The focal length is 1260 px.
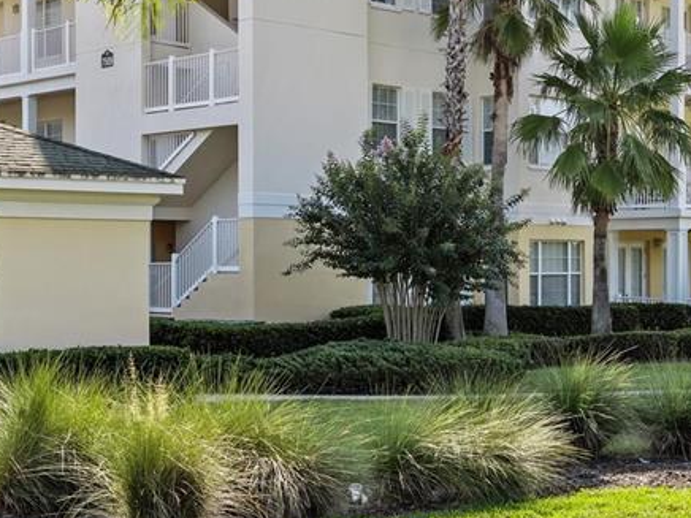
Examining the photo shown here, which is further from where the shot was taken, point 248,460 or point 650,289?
point 650,289

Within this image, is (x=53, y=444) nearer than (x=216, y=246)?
Yes

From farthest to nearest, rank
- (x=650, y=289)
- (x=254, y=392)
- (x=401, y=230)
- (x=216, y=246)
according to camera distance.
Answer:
(x=650, y=289) > (x=216, y=246) > (x=401, y=230) > (x=254, y=392)

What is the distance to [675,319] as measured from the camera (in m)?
29.3

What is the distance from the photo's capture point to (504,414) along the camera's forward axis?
10468mm

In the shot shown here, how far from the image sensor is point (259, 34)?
24.1 metres

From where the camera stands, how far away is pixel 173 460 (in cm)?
799

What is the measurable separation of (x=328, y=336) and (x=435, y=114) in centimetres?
775

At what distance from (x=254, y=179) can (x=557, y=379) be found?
13.0m

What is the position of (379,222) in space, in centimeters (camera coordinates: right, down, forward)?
(55, -60, 2072)

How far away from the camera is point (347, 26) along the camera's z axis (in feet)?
85.1

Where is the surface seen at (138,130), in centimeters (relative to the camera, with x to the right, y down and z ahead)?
(-438, -272, 2643)

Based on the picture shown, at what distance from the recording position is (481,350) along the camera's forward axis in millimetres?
19249

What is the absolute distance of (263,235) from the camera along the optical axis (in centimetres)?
2436

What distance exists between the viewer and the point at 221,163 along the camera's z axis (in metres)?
26.3

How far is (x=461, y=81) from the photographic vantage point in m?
25.4

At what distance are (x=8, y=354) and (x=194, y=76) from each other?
11676 millimetres

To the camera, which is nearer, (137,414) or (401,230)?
(137,414)

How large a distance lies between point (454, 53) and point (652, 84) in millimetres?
3980

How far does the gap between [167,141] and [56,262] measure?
9.80 meters

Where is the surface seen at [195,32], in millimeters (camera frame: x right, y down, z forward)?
(-3193, -4836, 26646)

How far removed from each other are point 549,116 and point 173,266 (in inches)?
335

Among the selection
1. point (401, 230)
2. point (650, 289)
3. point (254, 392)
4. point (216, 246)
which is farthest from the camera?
point (650, 289)
